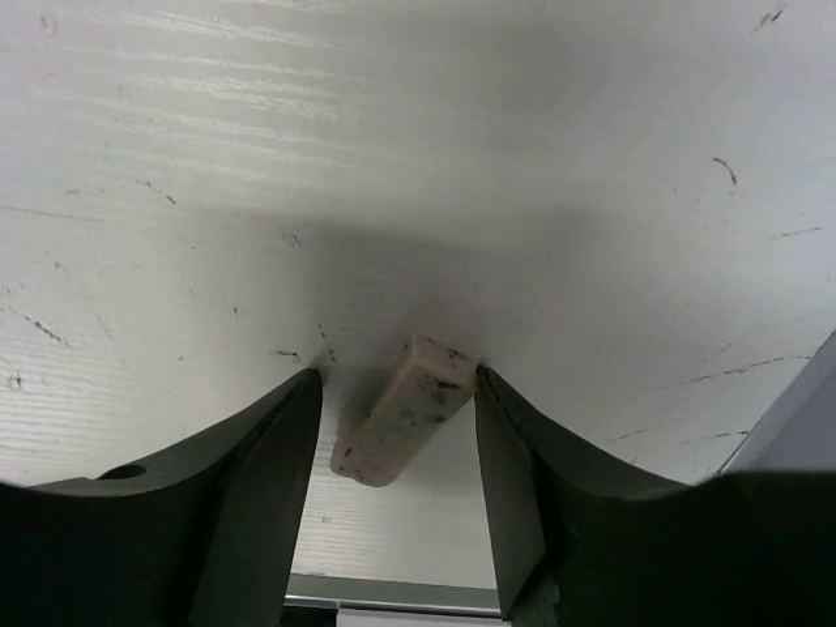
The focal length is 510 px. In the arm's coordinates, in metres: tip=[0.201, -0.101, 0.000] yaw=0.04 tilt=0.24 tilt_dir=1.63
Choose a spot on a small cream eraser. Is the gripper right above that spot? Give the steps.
Small cream eraser: pixel (399, 416)
Going straight down, the gripper lands at: (396, 378)
Offset right in the image ~ 0.001 m
Offset up in the image ~ -0.003 m
Image right, in the arm's axes = (cos(yaw), sin(yaw)) = (cos(0.04), sin(0.04)) = (0.999, 0.040)
Image up, in the arm's axes = (-sin(yaw), cos(yaw)) = (-0.040, 0.999)
Move = offset right * image right + offset up * image up = 0.001 * (0.999, 0.040) + (-0.003) * (-0.040, 0.999) = (0.001, -0.003) m
Target = tip + move = (0.201, -0.101) + (0.001, -0.003) = (0.202, -0.104) m
Distance to move = sqrt(0.001**2 + (-0.003)**2) = 0.003 m
Lined up (within 0.02 m)? 0.003 < 0.02, so yes
